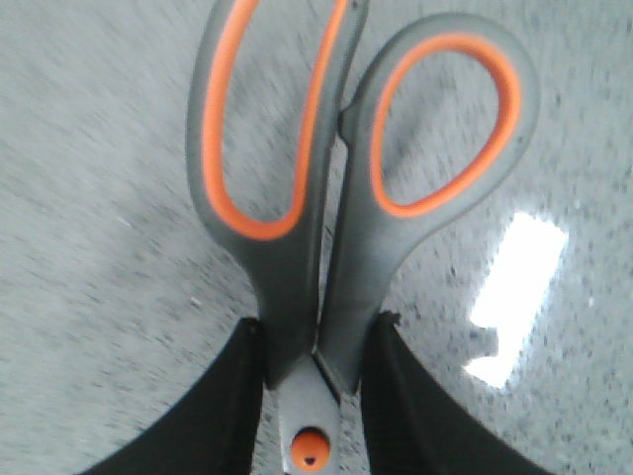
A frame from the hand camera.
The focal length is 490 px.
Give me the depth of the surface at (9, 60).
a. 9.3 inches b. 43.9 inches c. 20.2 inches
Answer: a.
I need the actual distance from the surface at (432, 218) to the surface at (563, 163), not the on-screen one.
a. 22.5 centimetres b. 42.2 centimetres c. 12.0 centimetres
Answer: c.
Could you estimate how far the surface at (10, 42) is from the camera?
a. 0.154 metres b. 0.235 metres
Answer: b.
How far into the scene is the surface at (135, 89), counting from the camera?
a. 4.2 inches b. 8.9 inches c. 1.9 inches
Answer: b.
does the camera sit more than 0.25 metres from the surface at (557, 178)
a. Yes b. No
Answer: b.
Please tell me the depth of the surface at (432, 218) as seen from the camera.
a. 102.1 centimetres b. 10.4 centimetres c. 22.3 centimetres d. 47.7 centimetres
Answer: b.
